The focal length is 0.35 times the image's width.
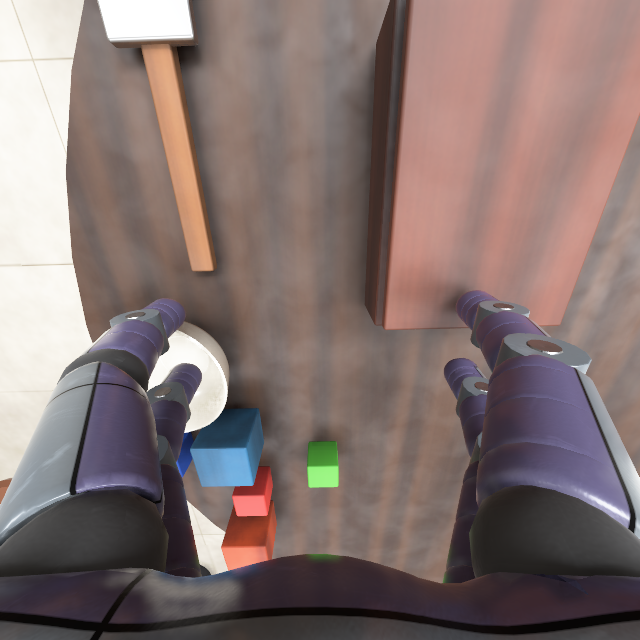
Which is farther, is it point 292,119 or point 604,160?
point 292,119

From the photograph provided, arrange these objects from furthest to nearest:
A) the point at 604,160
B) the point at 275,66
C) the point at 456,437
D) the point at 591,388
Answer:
the point at 456,437 > the point at 275,66 > the point at 604,160 > the point at 591,388

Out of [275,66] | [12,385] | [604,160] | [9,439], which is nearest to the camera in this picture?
[604,160]

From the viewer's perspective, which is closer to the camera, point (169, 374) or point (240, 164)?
point (169, 374)

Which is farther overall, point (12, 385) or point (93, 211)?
point (12, 385)

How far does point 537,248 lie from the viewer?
14.1 centimetres

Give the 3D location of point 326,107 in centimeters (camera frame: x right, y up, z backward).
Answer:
(0.4, 14.0, -16.4)

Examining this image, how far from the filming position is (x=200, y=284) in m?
0.210

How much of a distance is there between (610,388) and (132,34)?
1.551 ft

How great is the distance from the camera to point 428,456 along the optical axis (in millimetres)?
288

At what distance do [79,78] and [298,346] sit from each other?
23.4cm

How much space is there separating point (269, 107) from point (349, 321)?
0.164 m

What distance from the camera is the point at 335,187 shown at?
182mm

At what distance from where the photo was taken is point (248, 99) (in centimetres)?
16.2

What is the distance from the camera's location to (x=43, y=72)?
75.1 centimetres

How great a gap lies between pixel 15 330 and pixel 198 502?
1.409 metres

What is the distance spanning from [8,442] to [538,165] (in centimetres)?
228.6

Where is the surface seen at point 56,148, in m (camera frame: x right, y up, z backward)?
(-0.874, 0.569, -0.825)

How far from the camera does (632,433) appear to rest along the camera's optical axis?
0.274 meters

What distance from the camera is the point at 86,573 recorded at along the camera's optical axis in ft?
0.098

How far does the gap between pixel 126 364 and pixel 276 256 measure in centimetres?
14.0

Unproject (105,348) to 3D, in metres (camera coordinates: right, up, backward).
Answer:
(-0.073, -0.010, -0.085)

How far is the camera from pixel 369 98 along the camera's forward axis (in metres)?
0.162
